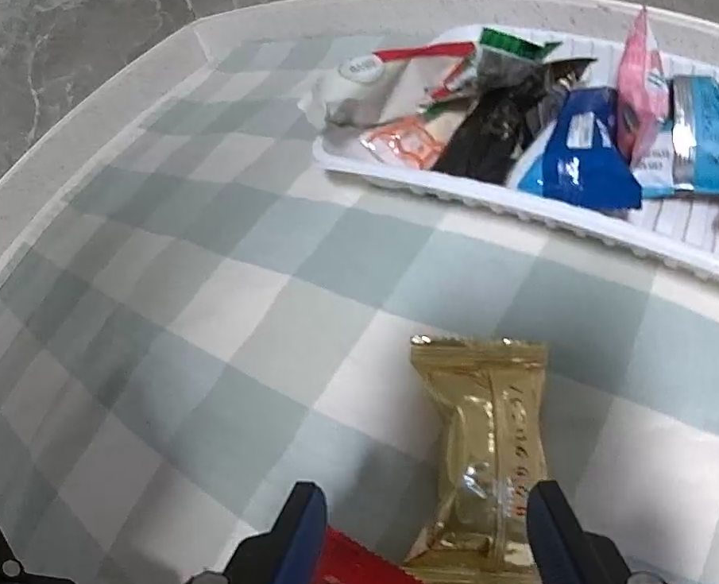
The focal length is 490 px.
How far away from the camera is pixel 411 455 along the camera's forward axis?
0.169m

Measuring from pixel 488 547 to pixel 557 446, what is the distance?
49 millimetres

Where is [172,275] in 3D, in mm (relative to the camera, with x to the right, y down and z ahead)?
(-113, -13, 280)

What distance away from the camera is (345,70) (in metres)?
0.250

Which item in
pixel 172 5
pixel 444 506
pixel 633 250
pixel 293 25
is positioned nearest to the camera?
pixel 444 506

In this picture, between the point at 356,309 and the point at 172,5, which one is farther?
the point at 172,5

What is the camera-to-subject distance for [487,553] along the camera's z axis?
12.3 centimetres

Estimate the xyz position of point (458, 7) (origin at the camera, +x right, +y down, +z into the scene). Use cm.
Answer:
(7.2, -23.8, 34.6)

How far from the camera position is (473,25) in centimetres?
33.5

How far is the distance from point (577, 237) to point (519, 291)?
4.3cm

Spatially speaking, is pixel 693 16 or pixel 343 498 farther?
pixel 693 16

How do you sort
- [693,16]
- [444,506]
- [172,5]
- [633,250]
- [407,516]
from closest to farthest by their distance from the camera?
[444,506] → [407,516] → [633,250] → [693,16] → [172,5]

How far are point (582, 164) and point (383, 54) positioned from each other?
0.130 m

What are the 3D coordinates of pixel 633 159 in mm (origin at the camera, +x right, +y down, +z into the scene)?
(122, -66, 192)

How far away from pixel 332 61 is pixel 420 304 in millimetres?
304

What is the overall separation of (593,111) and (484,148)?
6.0 centimetres

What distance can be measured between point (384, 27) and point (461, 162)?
0.795 ft

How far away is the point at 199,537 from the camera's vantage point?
17.1 cm

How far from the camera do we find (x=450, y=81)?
254mm

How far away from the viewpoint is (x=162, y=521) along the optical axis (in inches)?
7.09

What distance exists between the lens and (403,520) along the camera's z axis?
6.07 inches

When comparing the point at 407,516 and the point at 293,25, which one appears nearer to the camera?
the point at 407,516

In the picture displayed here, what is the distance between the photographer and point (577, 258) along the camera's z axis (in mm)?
204
